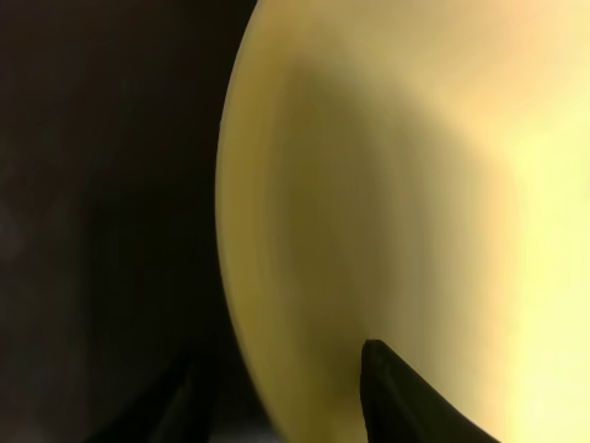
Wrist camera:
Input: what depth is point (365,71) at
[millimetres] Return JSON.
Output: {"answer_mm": 102}
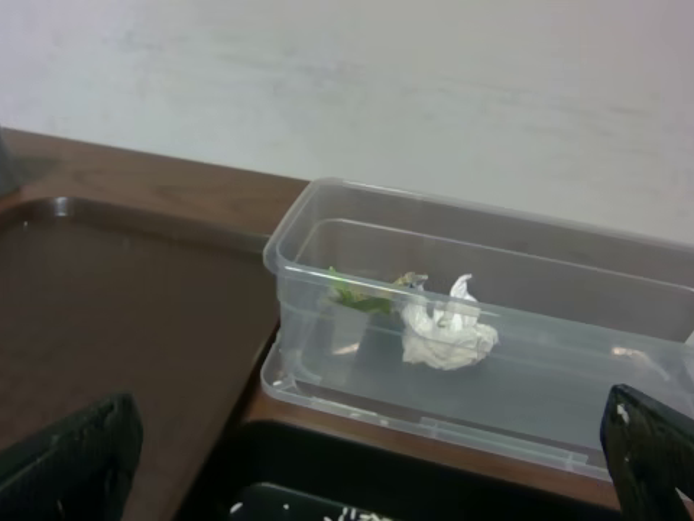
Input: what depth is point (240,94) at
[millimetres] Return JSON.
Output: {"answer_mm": 594}
